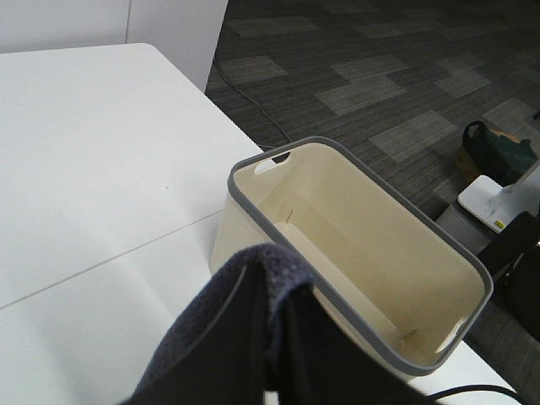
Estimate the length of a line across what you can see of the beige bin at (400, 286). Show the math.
Physical size: about 37.4 cm
Edges: (229, 182), (475, 318)
Size in pixels = sqrt((475 - 229)^2 + (318 - 182)^2) = 281 px
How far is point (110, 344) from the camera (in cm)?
57.3
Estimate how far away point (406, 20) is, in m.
4.808
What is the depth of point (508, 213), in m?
2.030
